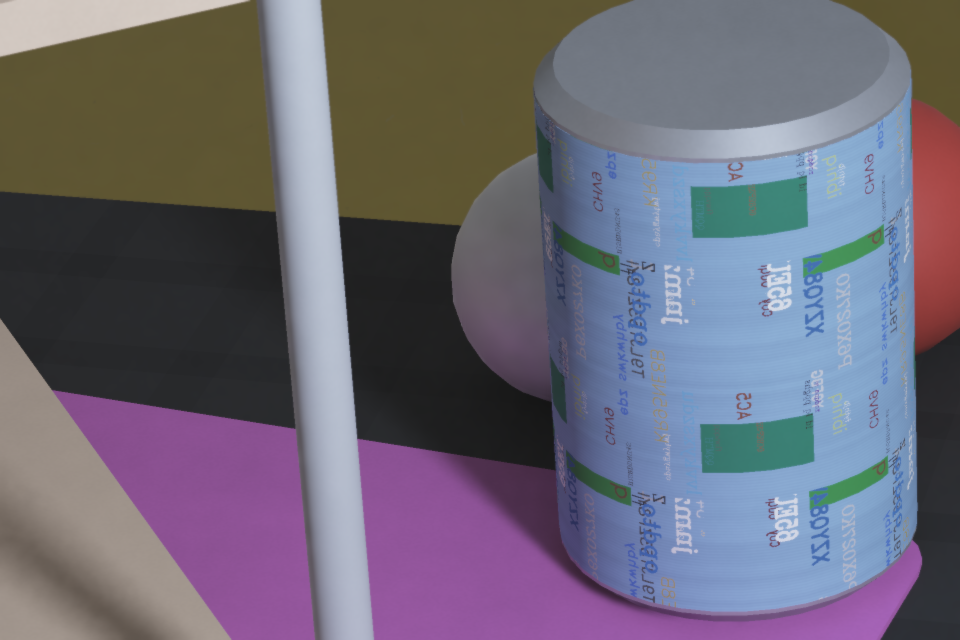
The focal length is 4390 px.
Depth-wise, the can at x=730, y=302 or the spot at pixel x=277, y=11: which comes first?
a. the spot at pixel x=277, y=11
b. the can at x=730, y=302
a
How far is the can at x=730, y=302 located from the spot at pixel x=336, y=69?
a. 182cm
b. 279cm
a
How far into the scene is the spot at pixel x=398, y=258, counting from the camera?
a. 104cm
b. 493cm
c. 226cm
a
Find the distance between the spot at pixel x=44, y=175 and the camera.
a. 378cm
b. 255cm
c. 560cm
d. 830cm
b
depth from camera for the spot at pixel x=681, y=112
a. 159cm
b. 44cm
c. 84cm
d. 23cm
c
